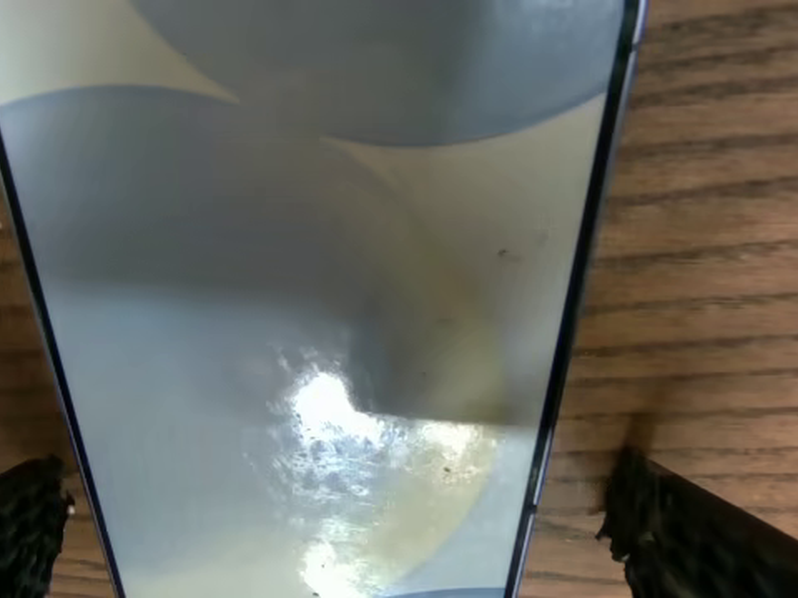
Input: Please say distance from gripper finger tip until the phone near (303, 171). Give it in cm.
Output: about 5.7 cm
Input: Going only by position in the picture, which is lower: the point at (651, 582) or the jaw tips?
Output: the point at (651, 582)
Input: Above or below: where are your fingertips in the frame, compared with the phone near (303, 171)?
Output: below
